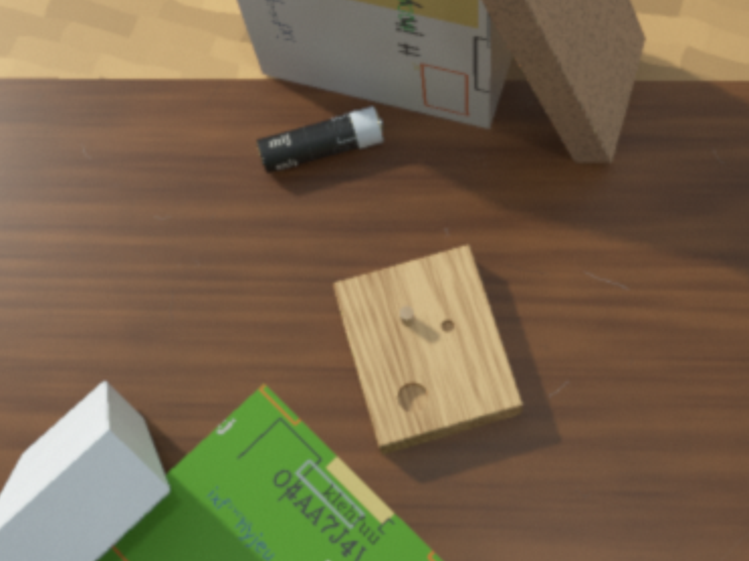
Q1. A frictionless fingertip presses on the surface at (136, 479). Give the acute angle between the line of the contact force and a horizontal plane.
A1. about 61 deg

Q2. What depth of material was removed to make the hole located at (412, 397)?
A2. about 0.4cm

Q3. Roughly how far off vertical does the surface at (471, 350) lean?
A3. about 90 deg

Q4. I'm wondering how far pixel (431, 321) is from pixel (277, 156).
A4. about 9.5cm

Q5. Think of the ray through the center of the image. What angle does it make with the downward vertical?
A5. about 24 deg

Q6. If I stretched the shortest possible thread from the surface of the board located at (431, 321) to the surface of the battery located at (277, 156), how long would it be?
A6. about 5.8cm

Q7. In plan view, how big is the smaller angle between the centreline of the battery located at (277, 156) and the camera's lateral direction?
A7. about 15 deg

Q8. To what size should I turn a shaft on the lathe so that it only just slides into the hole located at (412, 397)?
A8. about 1.2cm

